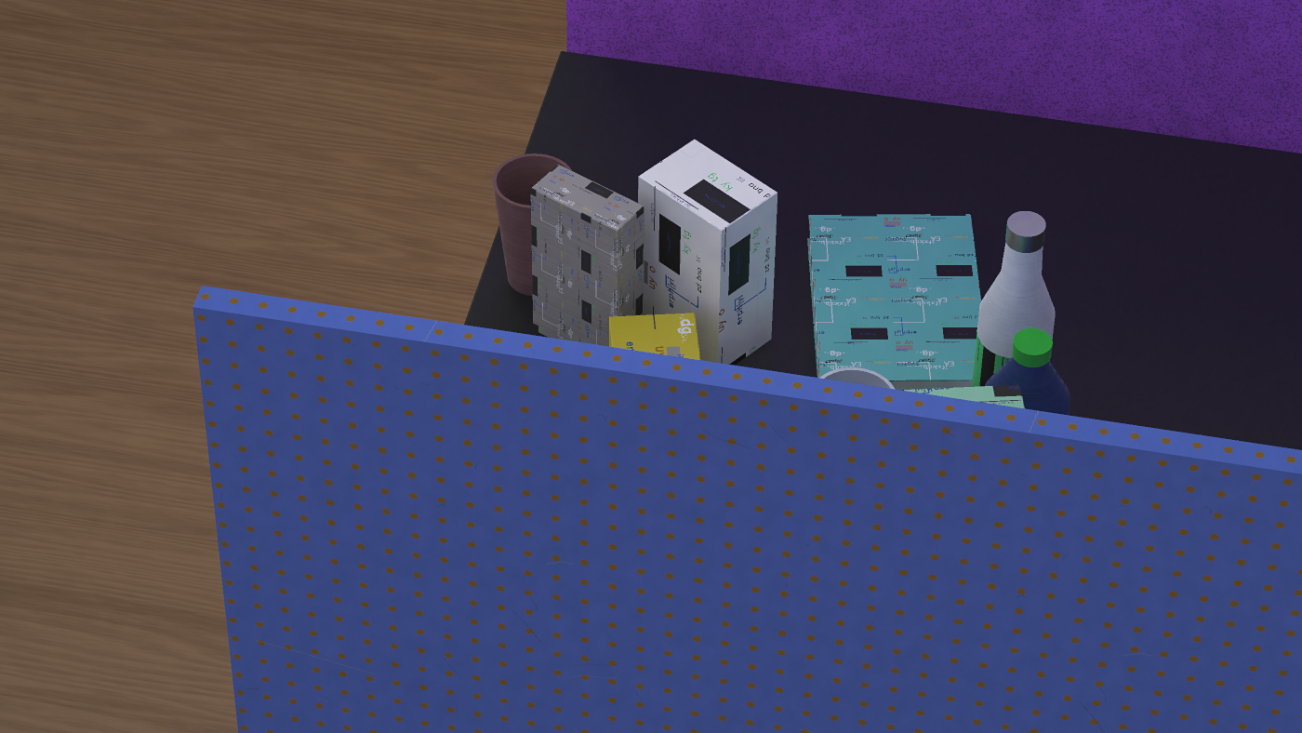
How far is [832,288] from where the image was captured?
10.135ft

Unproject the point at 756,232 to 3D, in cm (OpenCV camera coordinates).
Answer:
(8.5, -10.9, 297.8)

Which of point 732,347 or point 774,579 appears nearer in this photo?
point 774,579

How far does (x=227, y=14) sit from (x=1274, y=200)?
1.962 m

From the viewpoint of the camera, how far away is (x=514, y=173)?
10.138 feet

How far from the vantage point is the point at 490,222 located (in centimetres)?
452.5

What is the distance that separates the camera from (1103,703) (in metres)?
2.360

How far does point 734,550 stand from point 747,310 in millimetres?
719

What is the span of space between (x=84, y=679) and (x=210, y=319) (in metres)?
1.776

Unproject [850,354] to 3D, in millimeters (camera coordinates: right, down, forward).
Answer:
(164, -10, 3032)

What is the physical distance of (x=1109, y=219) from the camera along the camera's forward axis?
3.198m

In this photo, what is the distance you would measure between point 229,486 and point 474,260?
2.098 meters

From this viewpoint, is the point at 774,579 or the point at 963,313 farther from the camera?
the point at 963,313

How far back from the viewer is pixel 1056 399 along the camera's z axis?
9.284 feet

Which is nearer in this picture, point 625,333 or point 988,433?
point 988,433

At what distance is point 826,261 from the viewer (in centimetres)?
311.3

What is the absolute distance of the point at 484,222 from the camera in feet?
14.846
